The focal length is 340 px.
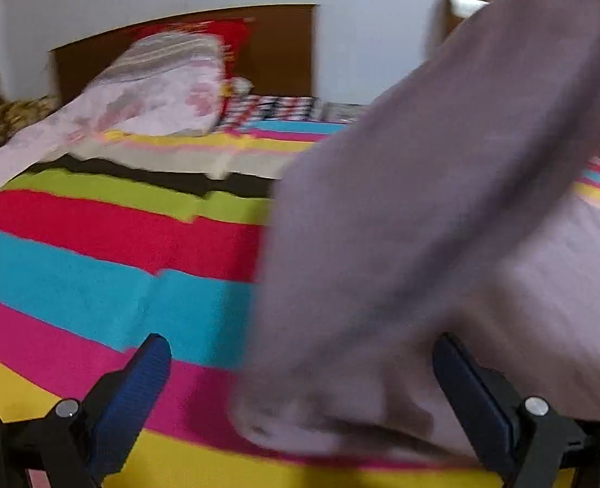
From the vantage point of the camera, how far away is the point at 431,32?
129.2cm

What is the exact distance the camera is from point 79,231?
0.249 meters

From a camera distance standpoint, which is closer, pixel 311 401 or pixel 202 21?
pixel 311 401

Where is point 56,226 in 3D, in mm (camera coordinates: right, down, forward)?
(-225, -16, 253)

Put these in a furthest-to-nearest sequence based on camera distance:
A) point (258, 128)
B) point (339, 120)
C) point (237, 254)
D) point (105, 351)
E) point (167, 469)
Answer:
point (339, 120)
point (258, 128)
point (237, 254)
point (105, 351)
point (167, 469)

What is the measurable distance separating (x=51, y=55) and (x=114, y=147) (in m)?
1.806

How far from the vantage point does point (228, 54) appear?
1205mm

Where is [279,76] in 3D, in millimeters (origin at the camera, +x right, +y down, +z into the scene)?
(-99, -791, 1454)

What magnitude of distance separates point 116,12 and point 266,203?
5.850ft

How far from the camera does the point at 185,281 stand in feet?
0.706

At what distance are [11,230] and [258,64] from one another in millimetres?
1442

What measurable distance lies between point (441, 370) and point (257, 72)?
1612 millimetres

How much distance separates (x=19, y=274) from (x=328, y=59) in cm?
155.2

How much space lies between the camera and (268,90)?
1.495 metres

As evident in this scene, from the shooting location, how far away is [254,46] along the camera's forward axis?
136.8 centimetres

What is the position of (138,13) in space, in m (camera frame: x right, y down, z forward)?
(-0.821, -1.172, 1.273)

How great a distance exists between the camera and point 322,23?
1.320m

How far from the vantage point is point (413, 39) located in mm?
1324

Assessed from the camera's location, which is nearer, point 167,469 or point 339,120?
point 167,469

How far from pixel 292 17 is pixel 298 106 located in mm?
456

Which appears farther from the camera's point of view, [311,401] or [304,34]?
[304,34]

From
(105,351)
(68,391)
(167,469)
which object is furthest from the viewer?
(105,351)

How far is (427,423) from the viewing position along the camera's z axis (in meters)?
0.126
